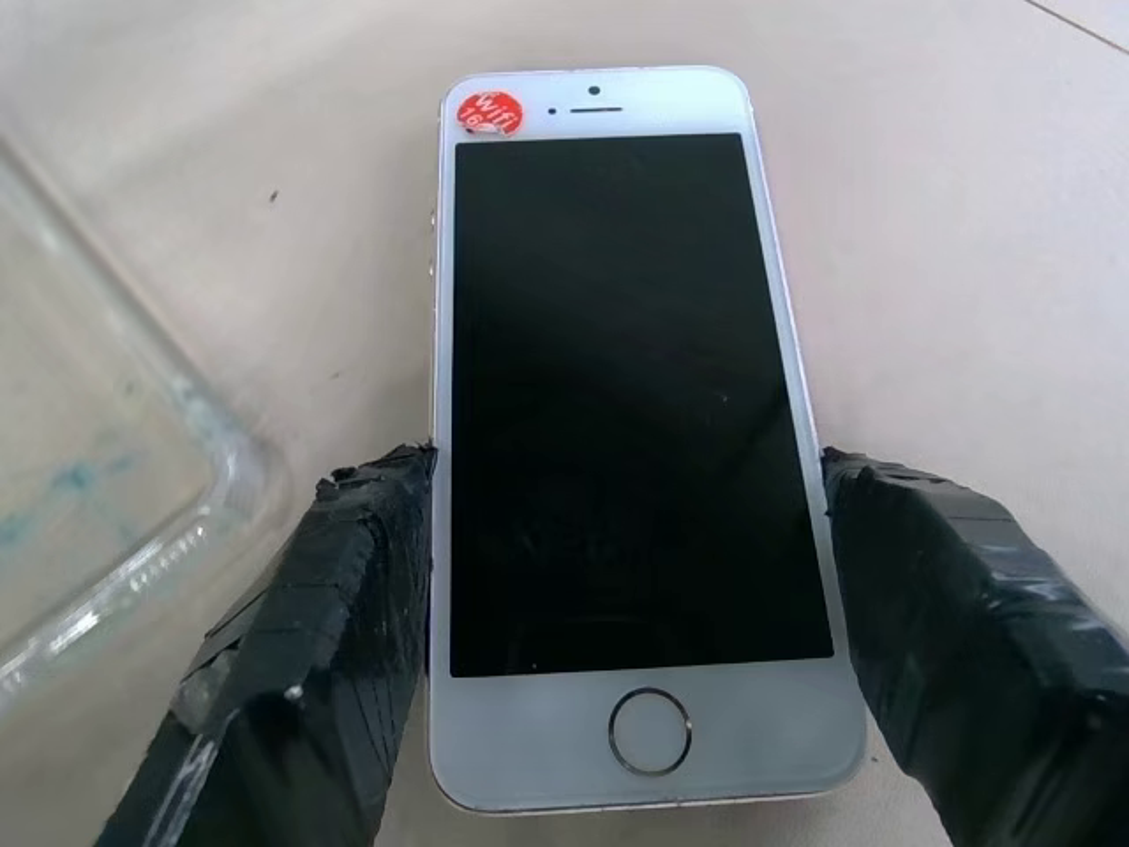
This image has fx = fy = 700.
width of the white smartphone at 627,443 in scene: 5.3 cm
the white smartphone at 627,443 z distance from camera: 9.7 cm
